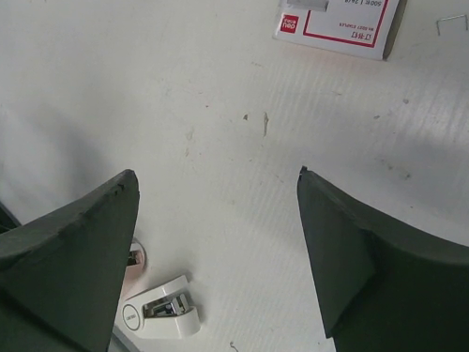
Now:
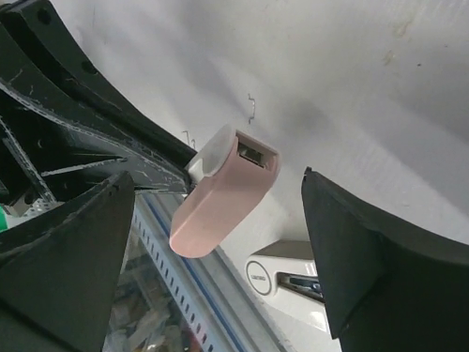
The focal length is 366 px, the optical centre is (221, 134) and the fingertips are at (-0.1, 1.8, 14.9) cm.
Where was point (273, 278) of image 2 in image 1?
[140, 312]
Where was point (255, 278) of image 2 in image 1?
[129, 318]
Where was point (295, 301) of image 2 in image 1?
[158, 324]
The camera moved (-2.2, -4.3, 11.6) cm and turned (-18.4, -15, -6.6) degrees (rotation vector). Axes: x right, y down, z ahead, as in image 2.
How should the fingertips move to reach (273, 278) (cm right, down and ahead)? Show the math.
Same point in image 1: (140, 312)
Lens distortion: small
Corrected for the turn = (140, 312) rotated by (18.4, 15, 6.6) degrees = (229, 176)
Parallax in y = 176 - 278 = -102 px
Pixels from centre = 176 - 134 = 42 px
Depth = (focal length × move down - pixels from centre × move ahead) / parallax = (366 × (-4.3) - 42 × 11.6) / (-102) = (-1573.8 - 487.2) / (-102) = -2061 / (-102) = 20.2 cm
Right of the camera = (x - centre x) × depth / focal length = (273 - 221) × 20.2 / 366 = 2.9 cm
Down from the camera = (y - centre y) × depth / focal length = (278 - 134) × 20.2 / 366 = 7.9 cm
Offset = (right, down, depth) - fingertips = (2.9, 7.9, 20.2) - (-0.1, 1.8, 14.9) = (3.0, 6.1, 5.3) cm
Between the fingers? no
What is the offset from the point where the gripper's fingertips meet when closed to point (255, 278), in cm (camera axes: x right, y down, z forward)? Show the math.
Same point in image 1: (129, 318)
Lens distortion: small
Corrected for the turn = (129, 318) rotated by (18.4, 15, 6.6) degrees = (220, 179)
Parallax in y = 179 - 278 = -99 px
Pixels from centre = 179 - 134 = 45 px
Depth = (focal length × move down - pixels from centre × move ahead) / parallax = (366 × (-4.3) - 45 × 11.6) / (-99) = (-1573.8 - 522) / (-99) = -2095.8 / (-99) = 21.2 cm
Right of the camera = (x - centre x) × depth / focal length = (255 - 221) × 21.2 / 366 = 2.0 cm
Down from the camera = (y - centre y) × depth / focal length = (278 - 134) × 21.2 / 366 = 8.3 cm
Offset = (right, down, depth) - fingertips = (2.0, 8.3, 21.2) - (-0.1, 1.8, 14.9) = (2.1, 6.5, 6.3) cm
Between the fingers? no
